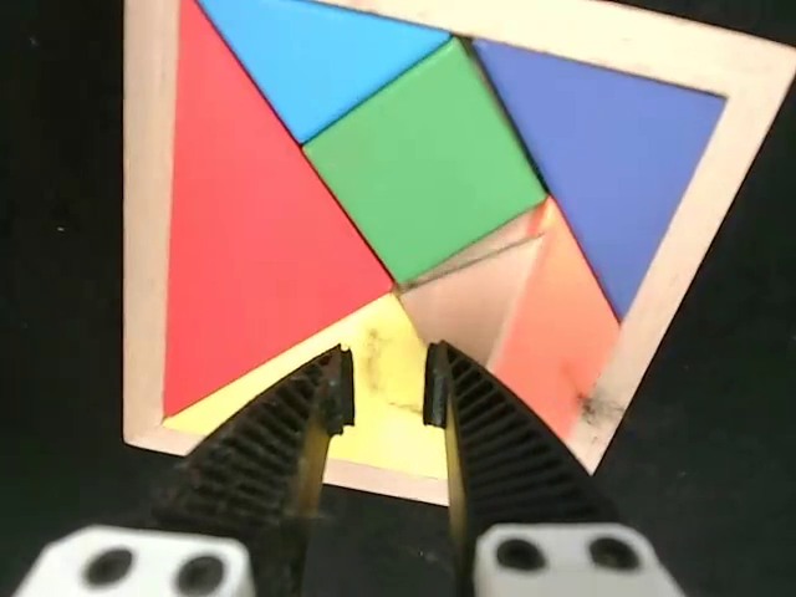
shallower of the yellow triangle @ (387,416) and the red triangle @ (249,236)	the red triangle
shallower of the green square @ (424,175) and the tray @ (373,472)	the green square
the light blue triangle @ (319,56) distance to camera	12 cm
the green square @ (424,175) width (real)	4 cm
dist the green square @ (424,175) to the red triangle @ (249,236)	4 cm
